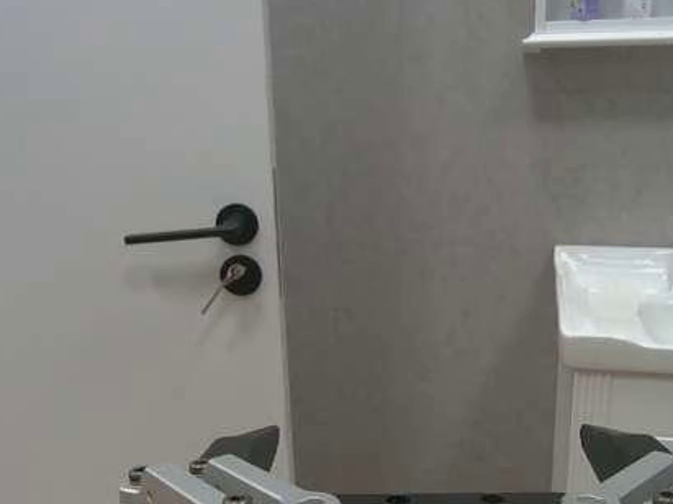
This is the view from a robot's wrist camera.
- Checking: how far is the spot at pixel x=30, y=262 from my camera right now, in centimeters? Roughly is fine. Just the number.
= 68
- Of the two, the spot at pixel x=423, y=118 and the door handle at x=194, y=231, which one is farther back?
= spot at pixel x=423, y=118
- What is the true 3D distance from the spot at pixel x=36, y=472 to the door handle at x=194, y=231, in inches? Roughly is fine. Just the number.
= 11
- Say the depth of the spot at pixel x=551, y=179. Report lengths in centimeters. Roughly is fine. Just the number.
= 107
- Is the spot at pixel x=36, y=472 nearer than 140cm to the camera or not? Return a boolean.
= true
